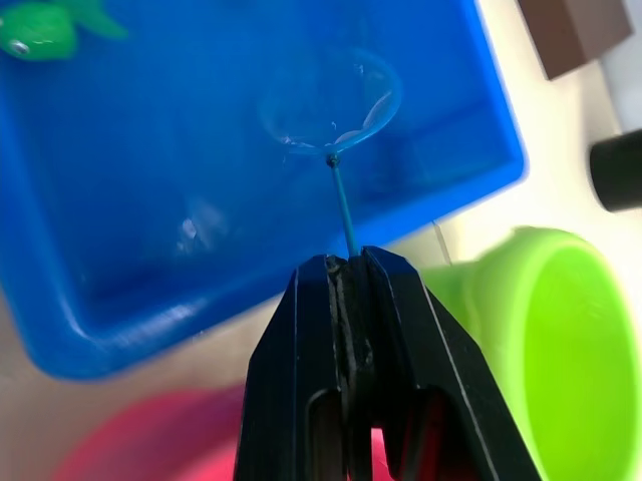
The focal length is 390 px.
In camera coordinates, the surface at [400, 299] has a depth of 7 centimetres.
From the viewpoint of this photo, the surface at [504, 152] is 18 centimetres away.
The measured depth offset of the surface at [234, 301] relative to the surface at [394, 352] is 4 centimetres.
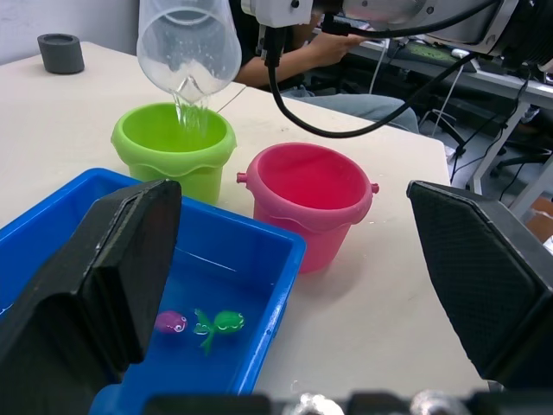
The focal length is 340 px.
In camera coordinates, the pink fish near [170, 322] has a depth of 25 centimetres.
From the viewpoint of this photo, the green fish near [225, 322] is 25 centimetres away.
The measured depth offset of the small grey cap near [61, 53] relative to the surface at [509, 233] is 52 centimetres.
